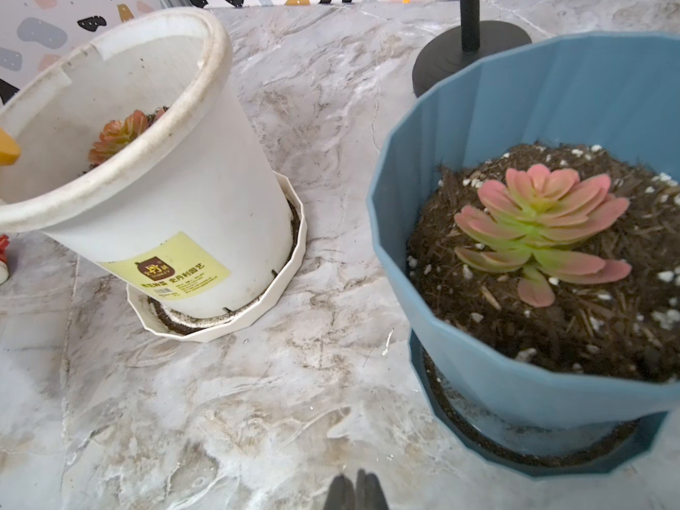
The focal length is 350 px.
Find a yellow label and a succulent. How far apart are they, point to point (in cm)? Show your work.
Yellow label: pixel (176, 270), depth: about 21.9 cm
Succulent: pixel (544, 213), depth: about 13.2 cm
Offset across the image: about 18.6 cm
Depth offset = 21.9 - 13.2 = 8.7 cm
Straight-line distance = sqrt(offset across the image^2 + depth offset^2) = sqrt(18.6^2 + 8.7^2) = 20.5 cm
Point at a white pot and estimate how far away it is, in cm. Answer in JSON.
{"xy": [180, 215], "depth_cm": 19.2}
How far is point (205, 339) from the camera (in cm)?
26.6
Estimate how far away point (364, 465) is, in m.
0.203
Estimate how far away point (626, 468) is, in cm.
17.1
